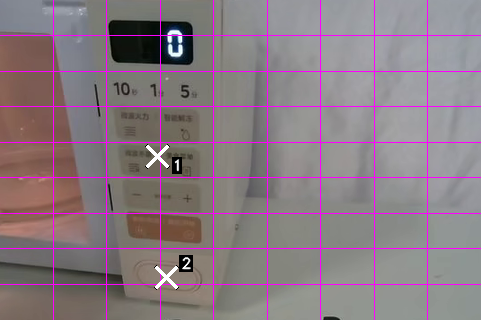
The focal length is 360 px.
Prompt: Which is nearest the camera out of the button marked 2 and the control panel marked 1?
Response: The control panel sits closer.

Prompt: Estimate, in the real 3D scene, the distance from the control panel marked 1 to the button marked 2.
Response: I'd say 10.4 cm.

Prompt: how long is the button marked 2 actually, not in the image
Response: I'd put the button marked 2 at 5.7 cm.

